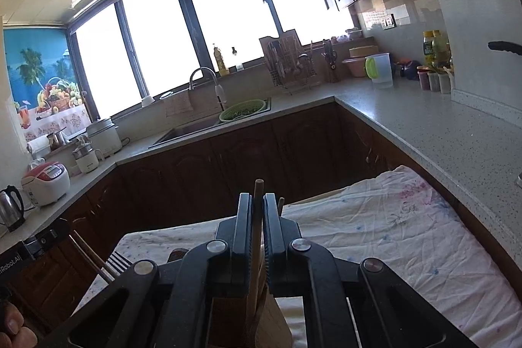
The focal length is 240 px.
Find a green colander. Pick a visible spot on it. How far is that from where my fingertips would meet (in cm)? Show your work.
Where the fingertips would meet: at (256, 204), depth ≈ 12.9 cm
Green colander: at (248, 106), depth ≈ 149.2 cm
Ahead = object depth − fingertip depth = 149.2 − 12.9 = 136.3 cm
Right of the fingertips ≈ -3.9 cm
Down from the fingertips ≈ -24.1 cm
Straight-line distance = √(ahead² + right² + down²) = √(136.3² + (-3.9)² + (-24.1)²) = 138.5 cm
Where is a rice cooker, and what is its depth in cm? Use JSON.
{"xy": [101, 132], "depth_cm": 160.5}
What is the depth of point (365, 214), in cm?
39.6
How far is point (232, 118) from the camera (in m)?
1.423
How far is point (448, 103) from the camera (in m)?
0.575
